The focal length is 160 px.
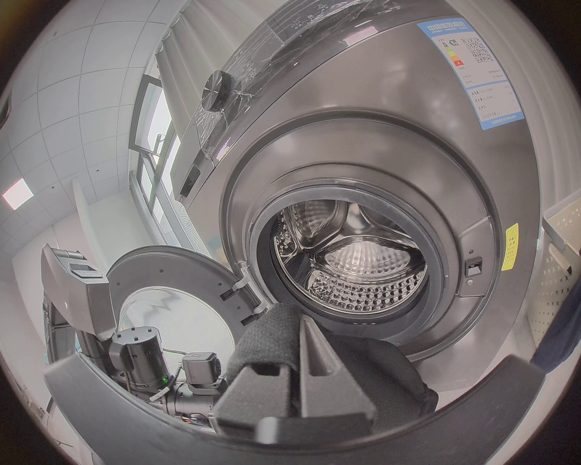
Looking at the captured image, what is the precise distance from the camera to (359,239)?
1.550ft

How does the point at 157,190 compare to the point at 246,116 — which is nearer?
the point at 246,116

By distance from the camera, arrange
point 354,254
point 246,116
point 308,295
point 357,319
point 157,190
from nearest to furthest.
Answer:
point 246,116 → point 357,319 → point 308,295 → point 354,254 → point 157,190

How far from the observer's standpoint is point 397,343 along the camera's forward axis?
0.20 m

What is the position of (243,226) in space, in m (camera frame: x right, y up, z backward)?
(-0.085, 0.010, -0.275)

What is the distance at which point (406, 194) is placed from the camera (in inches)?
5.04

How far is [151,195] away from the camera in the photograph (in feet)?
7.86

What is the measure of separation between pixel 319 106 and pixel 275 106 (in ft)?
0.16

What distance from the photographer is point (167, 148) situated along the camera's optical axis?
5.086 feet

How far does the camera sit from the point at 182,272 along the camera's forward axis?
276 millimetres

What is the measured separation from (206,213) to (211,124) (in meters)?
0.18

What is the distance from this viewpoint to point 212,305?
295 millimetres

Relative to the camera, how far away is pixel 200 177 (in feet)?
0.85

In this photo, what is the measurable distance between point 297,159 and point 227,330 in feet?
1.21

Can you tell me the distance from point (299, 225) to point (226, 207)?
0.35 m

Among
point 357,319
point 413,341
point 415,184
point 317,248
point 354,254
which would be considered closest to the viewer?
point 415,184

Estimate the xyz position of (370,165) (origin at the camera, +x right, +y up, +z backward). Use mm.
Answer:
(77, 65, -136)

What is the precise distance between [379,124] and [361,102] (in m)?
0.03

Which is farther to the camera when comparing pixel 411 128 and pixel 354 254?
pixel 354 254

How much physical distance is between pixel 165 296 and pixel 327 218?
0.48 metres

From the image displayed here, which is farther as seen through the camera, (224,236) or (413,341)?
(224,236)

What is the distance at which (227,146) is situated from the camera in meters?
0.20

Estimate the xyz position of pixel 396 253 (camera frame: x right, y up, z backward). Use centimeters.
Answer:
(32.7, -6.6, -42.9)
